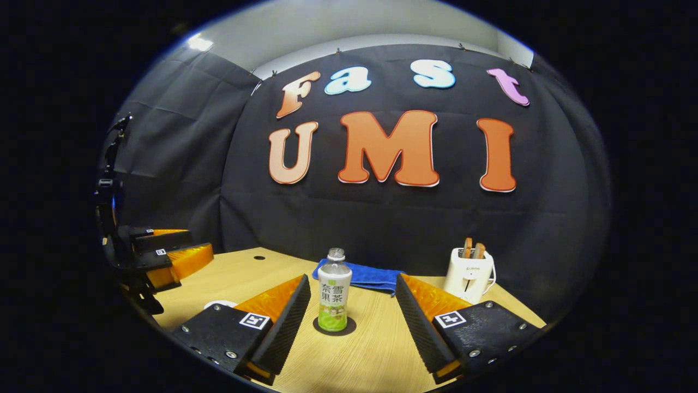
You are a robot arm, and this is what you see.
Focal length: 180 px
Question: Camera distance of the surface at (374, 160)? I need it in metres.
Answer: 0.592

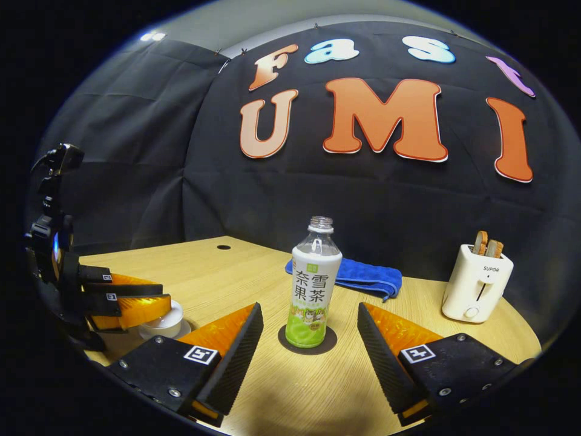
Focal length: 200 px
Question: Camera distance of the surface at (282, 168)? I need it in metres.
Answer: 0.647

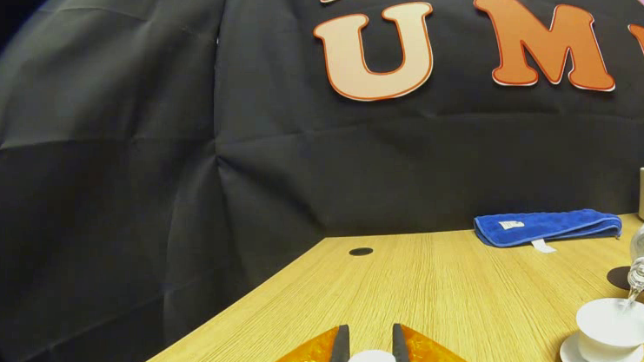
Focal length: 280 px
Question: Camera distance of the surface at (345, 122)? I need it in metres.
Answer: 0.708

